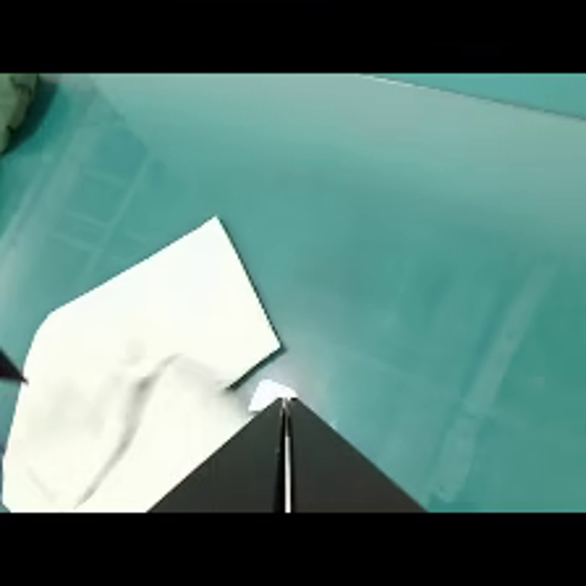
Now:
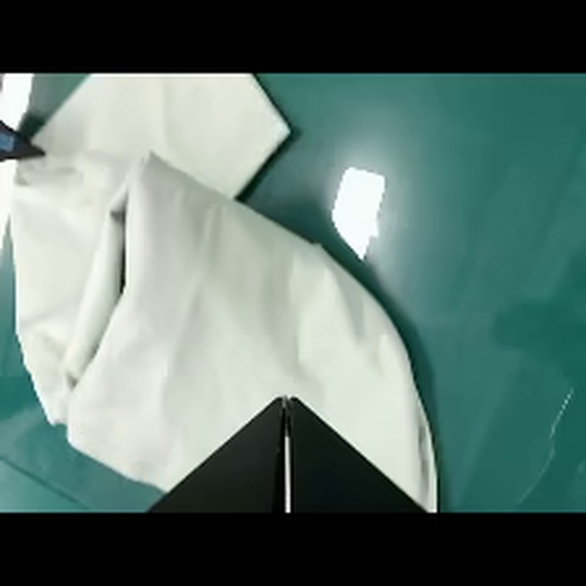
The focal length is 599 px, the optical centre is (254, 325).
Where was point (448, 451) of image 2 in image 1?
out of view
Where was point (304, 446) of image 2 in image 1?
on the gripper
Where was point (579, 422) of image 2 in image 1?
out of view
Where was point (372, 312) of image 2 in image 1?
hidden
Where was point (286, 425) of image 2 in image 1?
on the gripper
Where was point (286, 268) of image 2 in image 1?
hidden
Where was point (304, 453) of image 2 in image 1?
on the gripper
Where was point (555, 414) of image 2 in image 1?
out of view
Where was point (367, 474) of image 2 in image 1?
on the gripper
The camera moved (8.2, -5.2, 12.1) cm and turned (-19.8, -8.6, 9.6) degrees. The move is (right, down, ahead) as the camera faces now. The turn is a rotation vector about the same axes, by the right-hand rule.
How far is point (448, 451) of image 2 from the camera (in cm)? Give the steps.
In image 1: out of view, so can't triangulate
Estimated depth: about 42.1 cm
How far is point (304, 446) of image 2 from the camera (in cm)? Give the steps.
In image 1: it moves with the camera, so can't triangulate
Estimated depth: about 13.7 cm
